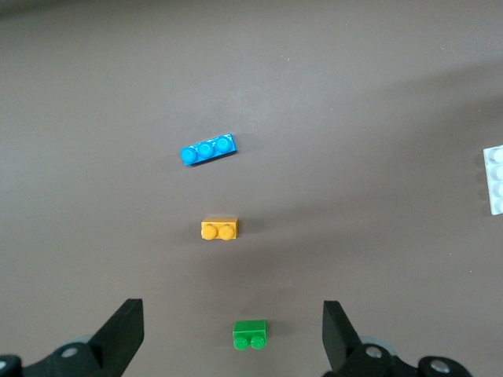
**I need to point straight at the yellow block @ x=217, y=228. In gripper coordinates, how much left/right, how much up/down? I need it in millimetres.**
56 millimetres to the left, then 37 millimetres down

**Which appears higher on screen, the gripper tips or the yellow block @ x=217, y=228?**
the yellow block @ x=217, y=228

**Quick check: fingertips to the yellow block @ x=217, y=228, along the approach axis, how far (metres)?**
~0.384 metres

